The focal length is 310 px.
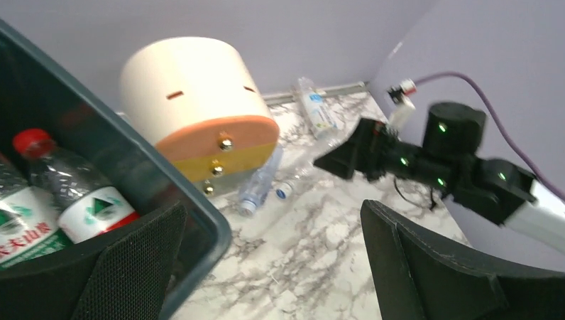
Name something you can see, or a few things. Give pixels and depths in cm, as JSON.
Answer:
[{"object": "blue label", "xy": [316, 107], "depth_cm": 80.0}]

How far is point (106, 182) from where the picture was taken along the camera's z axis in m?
0.329

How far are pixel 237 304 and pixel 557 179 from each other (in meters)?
0.751

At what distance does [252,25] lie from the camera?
61.2cm

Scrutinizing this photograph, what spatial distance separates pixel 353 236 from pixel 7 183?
2.010ft

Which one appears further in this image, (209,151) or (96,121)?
(209,151)

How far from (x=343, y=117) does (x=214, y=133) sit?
1.829 ft

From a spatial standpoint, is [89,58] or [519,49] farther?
[519,49]

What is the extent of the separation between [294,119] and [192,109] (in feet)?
1.456

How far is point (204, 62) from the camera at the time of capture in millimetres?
467

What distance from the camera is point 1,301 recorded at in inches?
2.08

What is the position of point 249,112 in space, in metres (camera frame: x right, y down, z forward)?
(-0.048, -0.068, 0.449)

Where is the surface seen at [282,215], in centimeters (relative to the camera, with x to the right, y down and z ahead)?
(-0.1, 12.0, 67.0)

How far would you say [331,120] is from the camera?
79.2cm

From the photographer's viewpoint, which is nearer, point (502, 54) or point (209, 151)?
point (209, 151)

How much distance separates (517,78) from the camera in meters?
0.706

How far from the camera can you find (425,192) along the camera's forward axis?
873mm

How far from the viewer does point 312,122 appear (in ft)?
2.629
